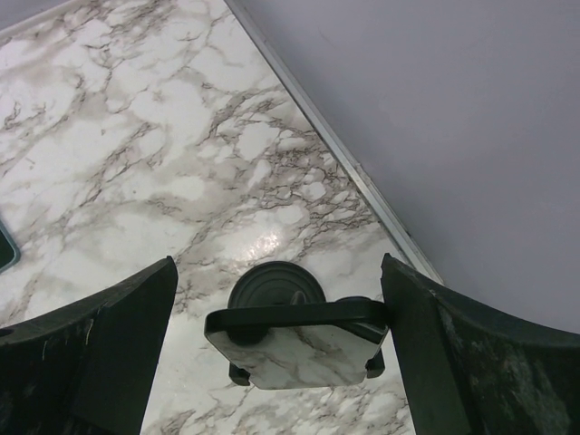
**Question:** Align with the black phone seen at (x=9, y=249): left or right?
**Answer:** left

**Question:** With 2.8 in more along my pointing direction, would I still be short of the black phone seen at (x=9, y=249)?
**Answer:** yes

